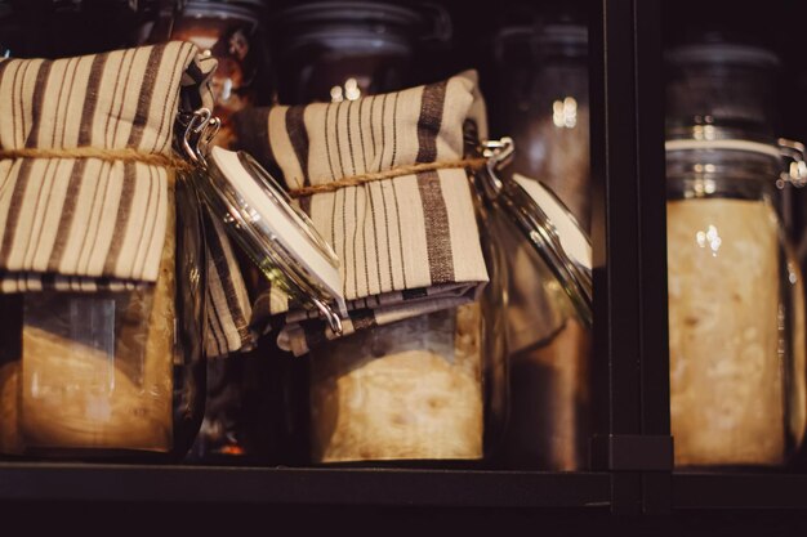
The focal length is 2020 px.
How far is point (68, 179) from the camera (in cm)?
102.1
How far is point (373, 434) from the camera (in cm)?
109.1
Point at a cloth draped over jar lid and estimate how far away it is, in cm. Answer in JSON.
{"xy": [383, 215], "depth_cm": 109.0}
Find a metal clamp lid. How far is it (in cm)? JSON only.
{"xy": [264, 222], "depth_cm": 102.3}
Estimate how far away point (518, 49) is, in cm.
124.7
